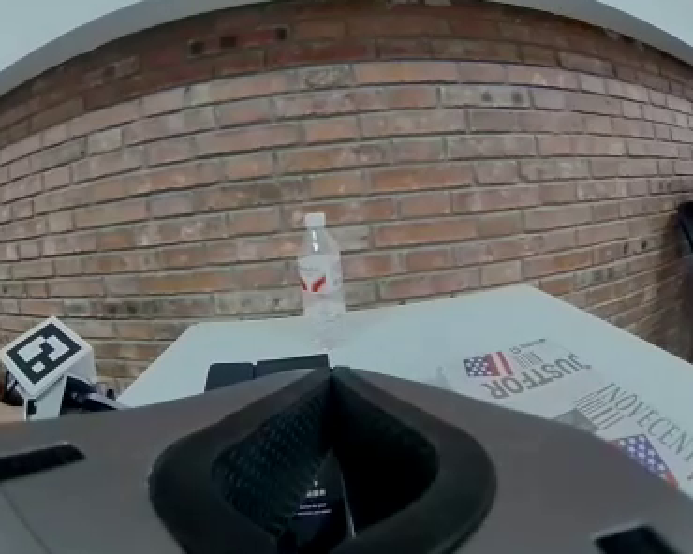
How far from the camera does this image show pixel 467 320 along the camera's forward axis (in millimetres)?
534

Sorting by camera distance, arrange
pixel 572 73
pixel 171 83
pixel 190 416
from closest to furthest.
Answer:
pixel 190 416
pixel 171 83
pixel 572 73

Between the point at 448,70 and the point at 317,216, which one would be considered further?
the point at 448,70

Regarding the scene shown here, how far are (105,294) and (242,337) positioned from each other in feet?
1.359

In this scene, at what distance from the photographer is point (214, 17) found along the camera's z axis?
17.19 inches

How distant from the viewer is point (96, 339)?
24.77 inches

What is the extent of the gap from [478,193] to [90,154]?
3.086 feet

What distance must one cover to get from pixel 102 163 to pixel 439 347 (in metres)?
0.833

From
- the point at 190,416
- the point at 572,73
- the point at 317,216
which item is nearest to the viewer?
the point at 190,416

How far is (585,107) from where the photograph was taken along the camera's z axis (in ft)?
1.805

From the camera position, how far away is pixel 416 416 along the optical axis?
80mm

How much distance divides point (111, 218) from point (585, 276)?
4.102ft

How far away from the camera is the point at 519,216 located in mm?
614

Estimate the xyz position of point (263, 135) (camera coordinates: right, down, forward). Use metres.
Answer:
(-0.174, -0.292, 0.527)

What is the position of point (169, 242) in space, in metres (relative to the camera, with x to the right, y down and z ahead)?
(-0.402, -0.069, 0.574)

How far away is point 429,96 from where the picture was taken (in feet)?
1.729

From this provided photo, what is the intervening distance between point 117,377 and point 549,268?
1210mm

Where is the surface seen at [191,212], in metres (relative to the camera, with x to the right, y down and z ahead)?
(-0.340, -0.135, 0.560)

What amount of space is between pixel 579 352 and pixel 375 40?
70.2cm

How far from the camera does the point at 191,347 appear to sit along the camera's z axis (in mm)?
522

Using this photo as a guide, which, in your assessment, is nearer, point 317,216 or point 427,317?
point 317,216

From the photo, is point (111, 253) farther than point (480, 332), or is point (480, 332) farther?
point (111, 253)

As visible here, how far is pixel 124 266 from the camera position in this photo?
58.1cm
